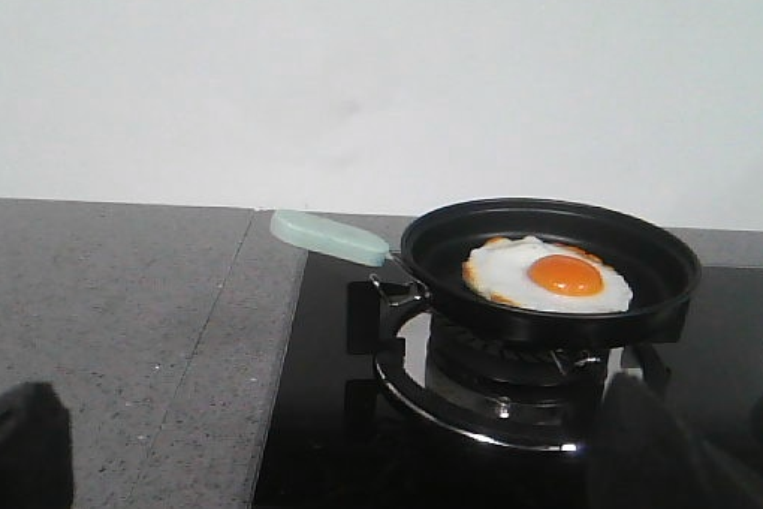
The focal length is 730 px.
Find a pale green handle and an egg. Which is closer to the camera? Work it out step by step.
Pale green handle: pixel (304, 231), depth ≈ 36.9 cm
Egg: pixel (527, 273), depth ≈ 42.8 cm
Compare the depths: 36.9 < 42.8
Closer: pale green handle
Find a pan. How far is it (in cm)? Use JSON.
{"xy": [657, 262], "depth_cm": 44.3}
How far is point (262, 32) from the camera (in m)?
0.650
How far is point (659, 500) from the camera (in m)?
0.092
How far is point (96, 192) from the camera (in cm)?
72.2
